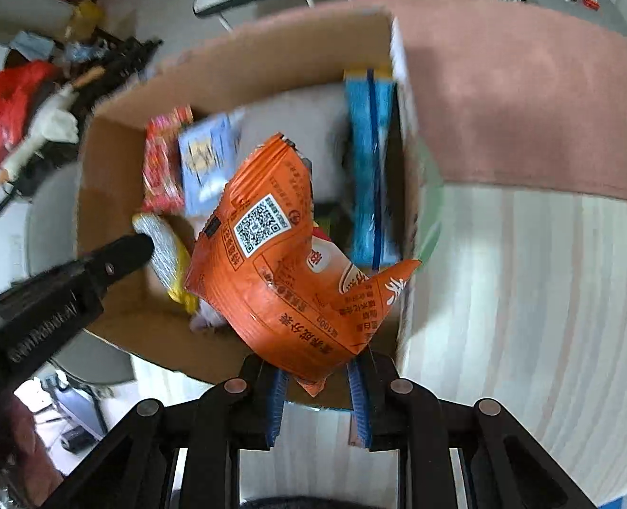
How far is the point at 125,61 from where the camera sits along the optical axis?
3.458ft

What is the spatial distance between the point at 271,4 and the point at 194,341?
4.912 feet

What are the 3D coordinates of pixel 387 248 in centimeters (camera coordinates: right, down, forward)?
(5.9, -0.5, 22.6)

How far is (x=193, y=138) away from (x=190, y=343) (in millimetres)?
204

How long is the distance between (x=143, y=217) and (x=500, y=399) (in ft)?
1.41

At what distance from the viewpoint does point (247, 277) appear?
81mm

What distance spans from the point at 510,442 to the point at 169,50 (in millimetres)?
1868

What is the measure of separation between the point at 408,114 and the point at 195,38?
1615 mm

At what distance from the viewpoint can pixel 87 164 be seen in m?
0.25

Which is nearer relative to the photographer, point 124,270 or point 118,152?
point 124,270

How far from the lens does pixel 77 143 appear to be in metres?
1.04

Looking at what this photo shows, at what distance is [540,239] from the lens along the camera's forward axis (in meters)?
0.20

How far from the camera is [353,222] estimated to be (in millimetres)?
227

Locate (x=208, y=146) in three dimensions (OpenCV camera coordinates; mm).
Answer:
(-105, -107, 264)

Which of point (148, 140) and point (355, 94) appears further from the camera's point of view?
point (148, 140)

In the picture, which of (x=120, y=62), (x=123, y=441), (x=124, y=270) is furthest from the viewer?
(x=120, y=62)

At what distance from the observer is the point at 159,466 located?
0.05 meters

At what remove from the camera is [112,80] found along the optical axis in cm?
106.4

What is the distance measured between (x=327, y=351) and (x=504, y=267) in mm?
210

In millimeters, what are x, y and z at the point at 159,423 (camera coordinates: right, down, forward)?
(-39, 43, 57)

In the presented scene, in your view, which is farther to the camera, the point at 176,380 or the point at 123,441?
the point at 176,380

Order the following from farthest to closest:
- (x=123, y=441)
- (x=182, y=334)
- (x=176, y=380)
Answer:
(x=176, y=380) > (x=182, y=334) > (x=123, y=441)

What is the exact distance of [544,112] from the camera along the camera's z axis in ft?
0.62
